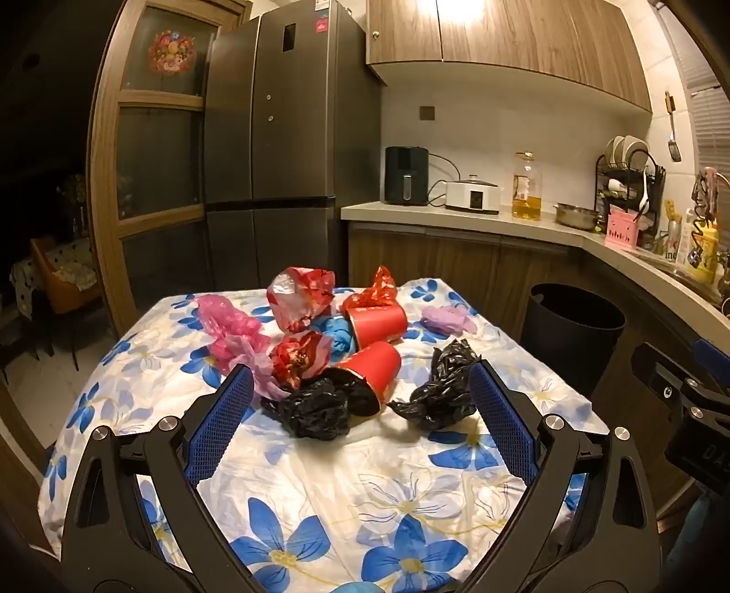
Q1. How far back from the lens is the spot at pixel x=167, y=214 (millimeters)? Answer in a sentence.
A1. That's 1044 millimeters.

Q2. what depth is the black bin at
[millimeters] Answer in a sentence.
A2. I'd estimate 358 millimeters.

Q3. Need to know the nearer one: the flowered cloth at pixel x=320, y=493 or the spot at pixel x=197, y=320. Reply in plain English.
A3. The flowered cloth at pixel x=320, y=493, by the look of it.

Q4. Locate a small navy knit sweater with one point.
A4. There isn't a small navy knit sweater in this view.

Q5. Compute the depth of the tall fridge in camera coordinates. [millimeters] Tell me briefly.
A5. Close to 938 millimeters.

